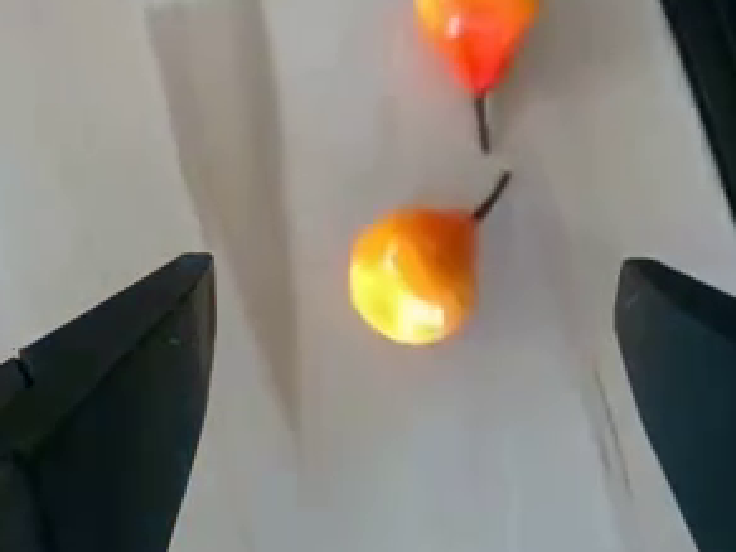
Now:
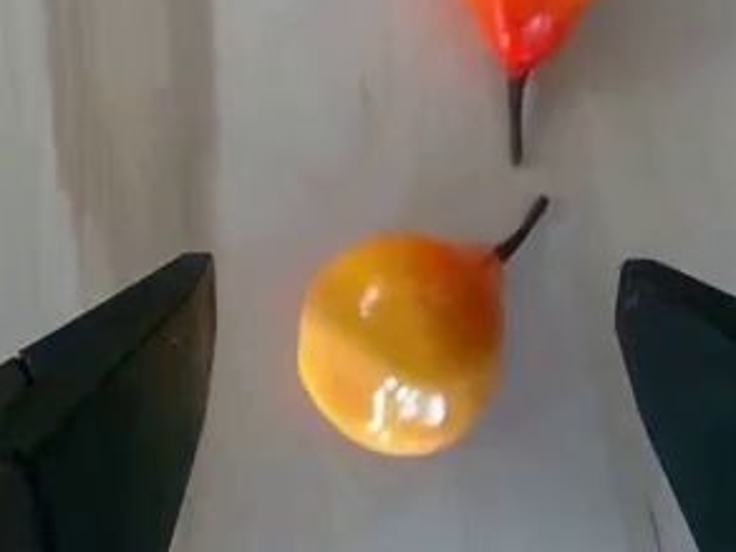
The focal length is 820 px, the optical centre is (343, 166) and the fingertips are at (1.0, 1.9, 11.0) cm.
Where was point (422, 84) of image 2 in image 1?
[419, 101]
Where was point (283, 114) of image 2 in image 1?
[327, 132]
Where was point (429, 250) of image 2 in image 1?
[429, 217]
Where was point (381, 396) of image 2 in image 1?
[403, 310]
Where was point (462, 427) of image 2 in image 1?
[456, 325]
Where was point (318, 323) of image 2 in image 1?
[361, 268]
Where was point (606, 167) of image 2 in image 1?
[551, 148]
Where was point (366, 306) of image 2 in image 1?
[389, 256]
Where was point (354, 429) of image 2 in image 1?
[387, 330]
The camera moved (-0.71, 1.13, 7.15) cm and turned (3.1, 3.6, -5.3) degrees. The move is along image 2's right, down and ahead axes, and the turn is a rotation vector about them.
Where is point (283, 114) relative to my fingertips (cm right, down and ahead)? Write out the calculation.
In image 1: (327, 132)
Lens distortion: small
Without the rotation = (327, 132) rotated by (-3.1, -3.6, 5.3) degrees = (277, 173)
Parallax in y = 173 - 114 = 59 px
Pixels from centre = 173 - 166 = 7 px
Depth = (focal length × move down - pixels from centre × move ahead) / parallax = (820 × 1.13 - 7 × 7.15) / 59 = (926.6 - 50.05) / 59 = 876.55 / 59 = 14.9 cm
Right of the camera = (x - centre x) × depth / focal length = (283 - 343) × 14.9 / 820 = -1.1 cm
Down from the camera = (y - centre y) × depth / focal length = (114 - 166) × 14.9 / 820 = -0.9 cm
From the fingertips = (right, down, depth) - fingertips = (-1.1, -0.9, 14.9) - (1.0, 1.9, 11.0) = (-2.1, -2.8, 3.9) cm
Would the fingertips close on that exact spot? no
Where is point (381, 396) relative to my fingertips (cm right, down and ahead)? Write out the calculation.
In image 1: (403, 310)
Lens distortion: small
Without the rotation = (403, 310) rotated by (-3.1, -3.6, 5.3) degrees = (336, 358)
Parallax in x = 336 - 381 = -45 px
Pixels from centre = 336 - 343 = -7 px
Depth = (focal length × move right - pixels from centre × move ahead) / parallax = (820 × (-0.71) - (-7) × 7.15) / (-45) = (-582.2 - (-50.05)) / (-45) = -532.15 / (-45) = 11.8 cm
Right of the camera = (x - centre x) × depth / focal length = (381 - 343) × 11.8 / 820 = 0.5 cm
Down from the camera = (y - centre y) × depth / focal length = (396 - 166) × 11.8 / 820 = 3.3 cm
From the fingertips = (right, down, depth) - fingertips = (0.5, 3.3, 11.8) - (1.0, 1.9, 11.0) = (-0.5, 1.4, 0.8) cm
Would the fingertips close on that exact spot? maybe
